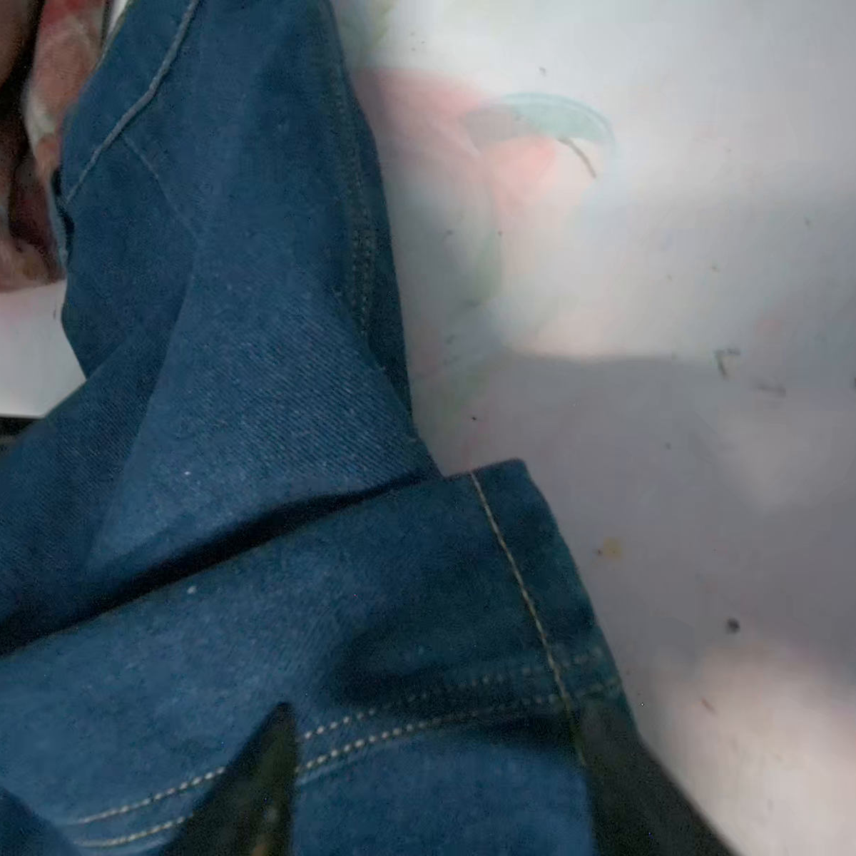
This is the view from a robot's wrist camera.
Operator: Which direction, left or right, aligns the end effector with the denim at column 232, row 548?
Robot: left
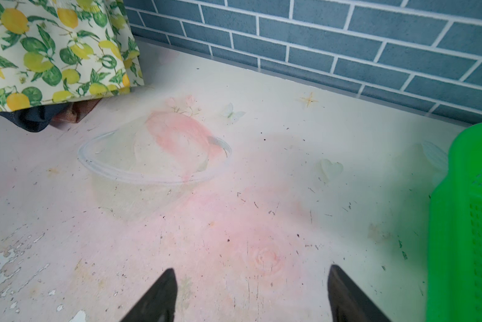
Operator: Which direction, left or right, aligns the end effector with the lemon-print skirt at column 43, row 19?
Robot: left
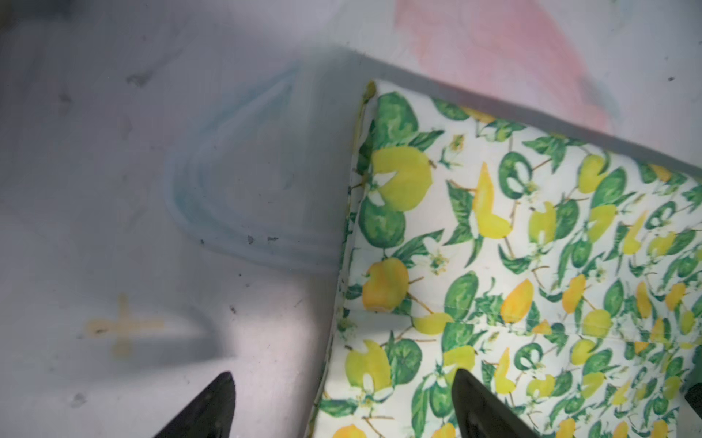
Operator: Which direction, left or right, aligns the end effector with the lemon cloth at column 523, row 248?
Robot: right
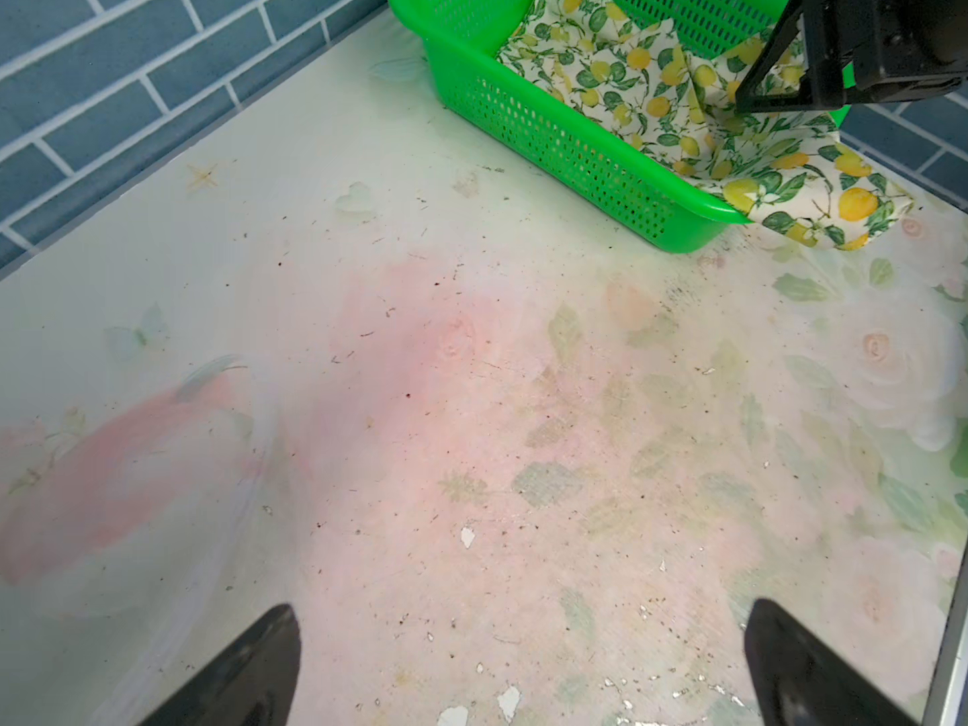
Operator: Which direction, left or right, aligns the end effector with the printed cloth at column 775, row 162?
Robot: right
